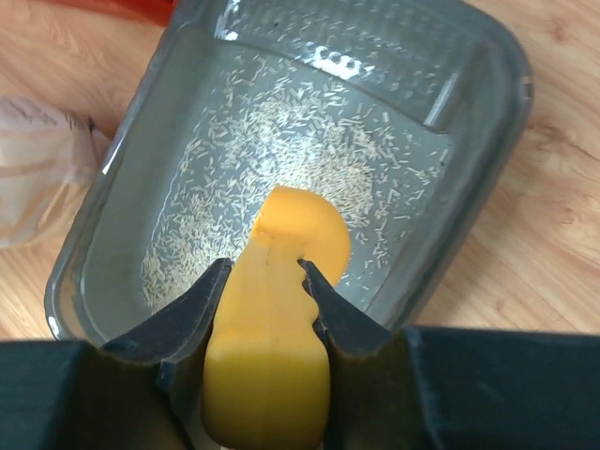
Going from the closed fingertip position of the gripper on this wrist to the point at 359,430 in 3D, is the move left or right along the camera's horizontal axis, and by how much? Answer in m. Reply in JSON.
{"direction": "right", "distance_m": 0.029}

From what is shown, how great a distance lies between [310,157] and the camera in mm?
339

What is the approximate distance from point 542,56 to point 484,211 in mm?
113

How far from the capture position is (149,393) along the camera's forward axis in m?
0.05

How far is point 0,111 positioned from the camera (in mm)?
281

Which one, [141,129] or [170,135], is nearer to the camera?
[141,129]

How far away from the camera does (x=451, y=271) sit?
31.8 centimetres

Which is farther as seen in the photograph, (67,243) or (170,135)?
(170,135)

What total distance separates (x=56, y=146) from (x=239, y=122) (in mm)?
158

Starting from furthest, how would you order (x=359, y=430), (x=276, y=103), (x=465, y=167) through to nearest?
1. (x=276, y=103)
2. (x=465, y=167)
3. (x=359, y=430)

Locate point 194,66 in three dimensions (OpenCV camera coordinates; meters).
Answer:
(-0.090, -0.134, 0.331)

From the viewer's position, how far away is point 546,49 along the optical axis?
0.960 feet

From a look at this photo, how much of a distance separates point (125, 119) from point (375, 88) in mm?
182

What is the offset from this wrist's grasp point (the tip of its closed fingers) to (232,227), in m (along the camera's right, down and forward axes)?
(-0.042, -0.015, 0.216)

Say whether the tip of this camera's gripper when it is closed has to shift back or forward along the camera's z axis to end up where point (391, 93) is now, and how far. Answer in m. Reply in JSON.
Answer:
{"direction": "forward", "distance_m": 0.106}

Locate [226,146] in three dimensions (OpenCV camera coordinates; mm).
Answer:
(-68, -72, 363)

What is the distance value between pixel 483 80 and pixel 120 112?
336 millimetres

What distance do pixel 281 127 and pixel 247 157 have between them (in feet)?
0.13

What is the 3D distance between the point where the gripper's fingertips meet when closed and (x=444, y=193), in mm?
140

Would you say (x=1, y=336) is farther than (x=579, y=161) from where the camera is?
Yes

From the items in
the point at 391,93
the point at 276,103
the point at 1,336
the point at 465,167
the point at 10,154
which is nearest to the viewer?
the point at 465,167

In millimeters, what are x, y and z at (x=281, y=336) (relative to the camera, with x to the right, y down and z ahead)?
(-4, 22, 79)

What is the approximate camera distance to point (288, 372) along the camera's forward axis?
0.07 metres

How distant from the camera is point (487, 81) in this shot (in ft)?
0.76

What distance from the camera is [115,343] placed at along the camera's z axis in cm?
7.3

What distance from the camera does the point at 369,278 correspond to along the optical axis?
1.087 ft

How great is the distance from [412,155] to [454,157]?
0.282ft
